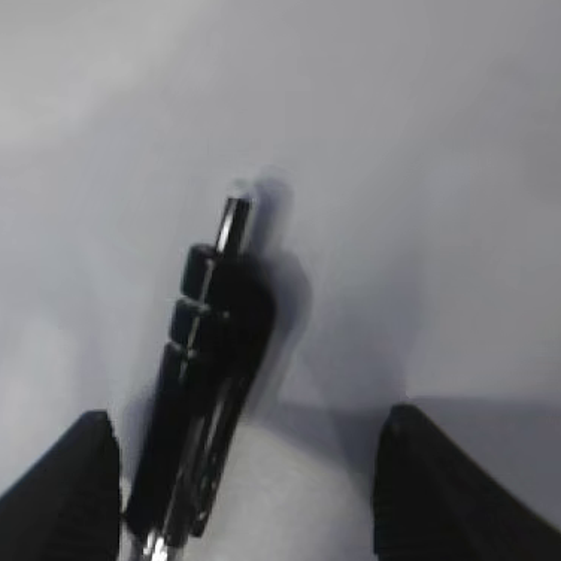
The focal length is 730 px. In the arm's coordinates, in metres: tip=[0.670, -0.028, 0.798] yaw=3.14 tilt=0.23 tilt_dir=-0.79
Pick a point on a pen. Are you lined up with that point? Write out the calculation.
Pen: pixel (224, 314)
Where the gripper would land: (245, 430)
Gap right in the picture ≈ -0.003 m
Gap up in the picture ≈ 0.021 m
Picture right, in the arm's axes = (cos(yaw), sin(yaw)) = (cos(3.14), sin(3.14)) = (-1.000, 0.002)
Picture up, in the arm's axes = (-sin(yaw), cos(yaw)) = (-0.002, -1.000)
Move = gap right * picture right + gap up * picture up = -0.003 * (-1.000, 0.002) + 0.021 * (-0.002, -1.000) = (0.003, -0.021) m
Target = tip + move = (0.670, -0.028) + (0.003, -0.021) = (0.673, -0.049) m
Length of the move = sqrt(0.003^2 + (-0.021)^2) = 0.021 m
Lined up (within 0.02 m)? 0.021 >= 0.02, so no
